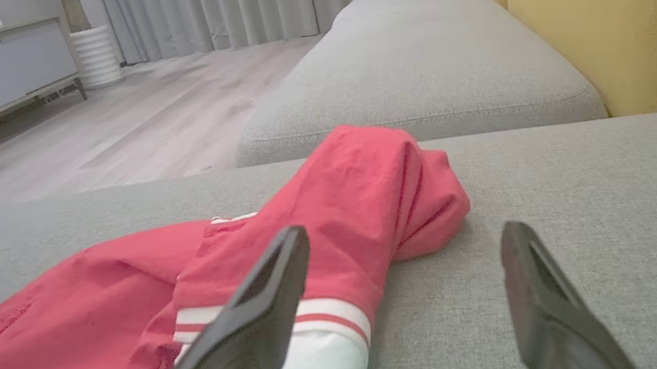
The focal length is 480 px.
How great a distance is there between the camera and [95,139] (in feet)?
7.39

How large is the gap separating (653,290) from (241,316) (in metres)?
0.23

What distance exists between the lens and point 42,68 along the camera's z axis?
9.394 feet

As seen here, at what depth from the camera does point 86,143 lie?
2.22 meters

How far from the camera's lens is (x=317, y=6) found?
12.165ft

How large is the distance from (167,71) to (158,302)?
354.0cm

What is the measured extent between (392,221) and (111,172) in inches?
67.81

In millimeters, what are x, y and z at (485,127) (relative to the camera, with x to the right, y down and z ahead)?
(221, -81, 653)

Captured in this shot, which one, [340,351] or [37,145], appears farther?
[37,145]

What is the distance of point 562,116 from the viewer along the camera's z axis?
2.079ft

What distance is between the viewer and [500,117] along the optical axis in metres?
0.65

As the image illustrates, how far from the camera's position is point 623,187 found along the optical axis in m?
0.31

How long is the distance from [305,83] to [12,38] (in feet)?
8.09

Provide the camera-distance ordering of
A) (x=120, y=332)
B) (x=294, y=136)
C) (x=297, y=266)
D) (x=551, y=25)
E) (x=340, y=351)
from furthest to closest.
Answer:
(x=551, y=25)
(x=294, y=136)
(x=120, y=332)
(x=340, y=351)
(x=297, y=266)

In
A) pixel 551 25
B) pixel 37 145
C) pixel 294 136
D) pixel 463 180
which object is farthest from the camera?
pixel 37 145

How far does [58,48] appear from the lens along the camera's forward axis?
9.893 ft

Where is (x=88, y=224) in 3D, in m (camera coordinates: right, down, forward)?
(-0.208, 0.036, 0.451)

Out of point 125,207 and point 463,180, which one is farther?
point 125,207

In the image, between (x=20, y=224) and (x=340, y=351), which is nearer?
(x=340, y=351)

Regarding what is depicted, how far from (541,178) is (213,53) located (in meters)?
3.89

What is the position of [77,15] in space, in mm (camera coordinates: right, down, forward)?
(-1614, -1098, 3370)

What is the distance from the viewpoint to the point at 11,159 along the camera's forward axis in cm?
226.0

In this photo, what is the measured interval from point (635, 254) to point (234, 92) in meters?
2.44
